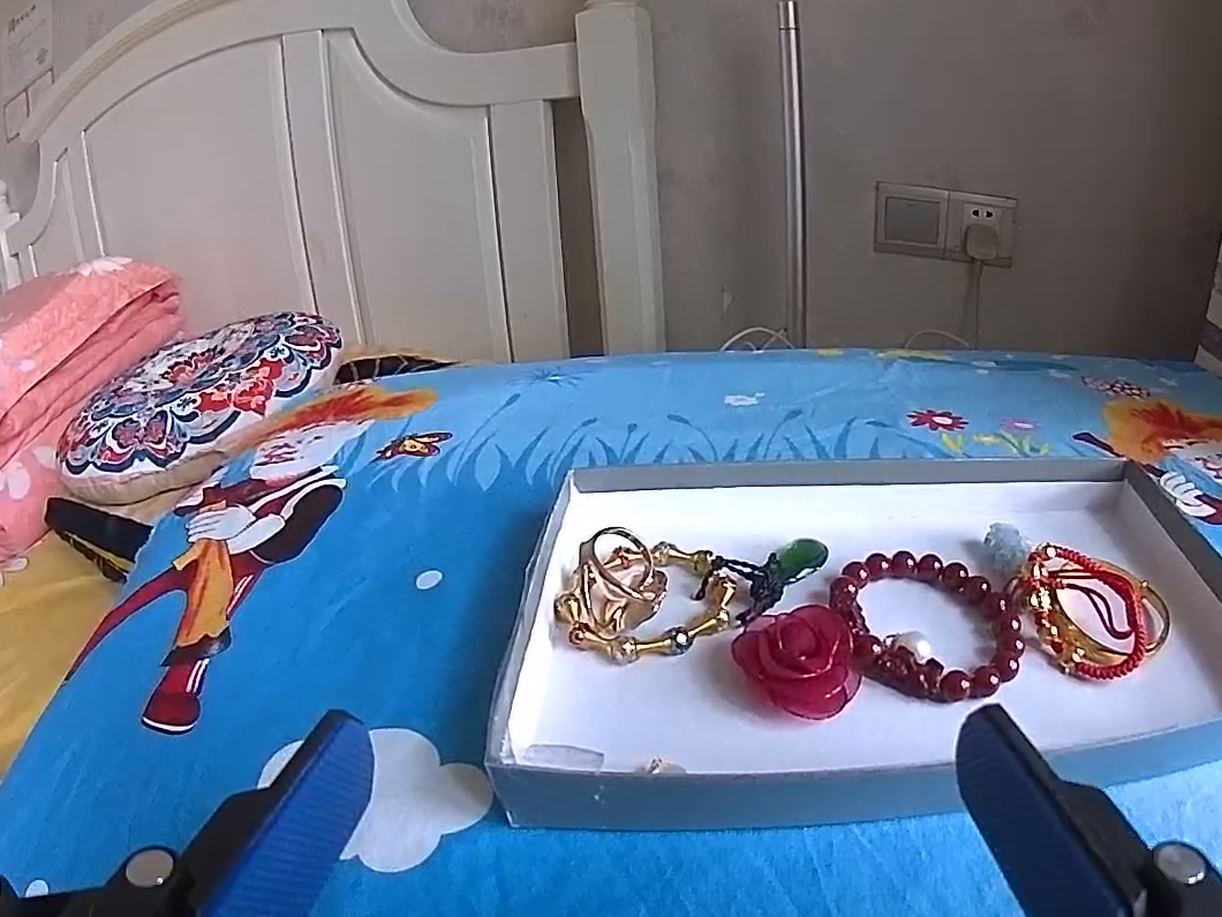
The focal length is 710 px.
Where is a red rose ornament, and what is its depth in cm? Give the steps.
Position in the image: (796, 662)
Edge pixels: (783, 612), (810, 720)
Size in the image = sqrt((810 - 783)**2 + (720 - 612)**2) = 111 px
Real size ~ 3.9 cm
Depth = focal length * real size / size in the image = 710 * 3.9 / 111 = 24.9 cm
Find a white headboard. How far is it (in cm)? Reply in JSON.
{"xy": [300, 175], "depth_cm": 84.5}
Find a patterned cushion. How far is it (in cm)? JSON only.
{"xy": [208, 389], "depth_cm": 60.8}
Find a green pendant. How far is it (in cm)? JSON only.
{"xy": [801, 558], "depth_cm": 30.6}
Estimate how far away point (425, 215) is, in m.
0.848
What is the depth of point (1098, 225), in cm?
71.6
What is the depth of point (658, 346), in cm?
87.6
